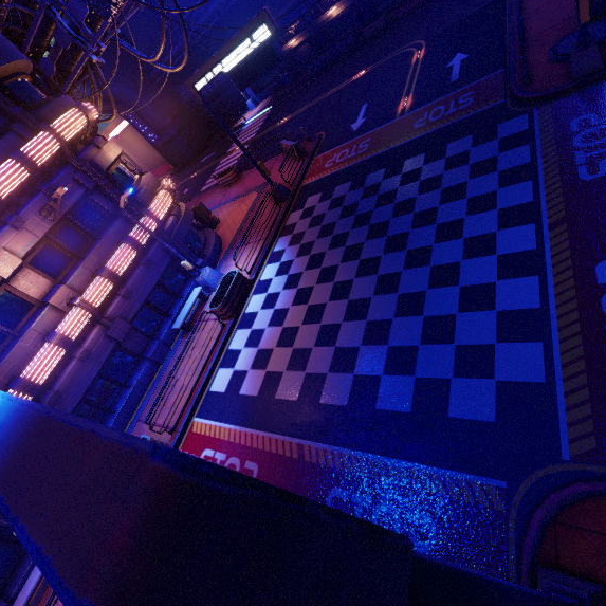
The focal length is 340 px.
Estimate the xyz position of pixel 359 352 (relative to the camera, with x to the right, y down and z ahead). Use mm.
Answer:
(1681, 1469, 10133)

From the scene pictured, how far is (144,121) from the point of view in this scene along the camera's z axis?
42.7 meters

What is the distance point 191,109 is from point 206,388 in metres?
43.1

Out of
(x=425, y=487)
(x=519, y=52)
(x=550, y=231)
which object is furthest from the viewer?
(x=519, y=52)

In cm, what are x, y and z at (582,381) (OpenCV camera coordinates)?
(539, 150, 652)

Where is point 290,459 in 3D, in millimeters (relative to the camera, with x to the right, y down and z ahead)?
(-342, 4299, 9471)

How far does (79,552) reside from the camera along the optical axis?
25.1 inches

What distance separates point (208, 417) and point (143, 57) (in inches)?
692

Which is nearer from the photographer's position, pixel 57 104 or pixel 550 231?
pixel 550 231

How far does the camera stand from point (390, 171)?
14735 mm

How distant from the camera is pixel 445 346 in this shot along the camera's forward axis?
8598 mm

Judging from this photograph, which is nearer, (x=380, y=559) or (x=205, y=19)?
(x=380, y=559)

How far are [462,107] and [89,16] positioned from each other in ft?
57.7

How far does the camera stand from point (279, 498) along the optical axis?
0.75 m

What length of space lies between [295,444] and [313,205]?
464 inches

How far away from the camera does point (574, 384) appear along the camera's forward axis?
6.56 m

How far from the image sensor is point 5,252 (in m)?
12.5

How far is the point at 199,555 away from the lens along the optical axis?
602 mm

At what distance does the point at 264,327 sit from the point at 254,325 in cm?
73

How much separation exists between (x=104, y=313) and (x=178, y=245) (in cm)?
486

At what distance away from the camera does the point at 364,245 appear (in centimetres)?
1288

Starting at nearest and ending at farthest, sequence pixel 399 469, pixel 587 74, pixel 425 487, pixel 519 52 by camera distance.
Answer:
pixel 425 487 < pixel 399 469 < pixel 587 74 < pixel 519 52

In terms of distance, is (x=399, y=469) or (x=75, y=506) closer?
(x=75, y=506)
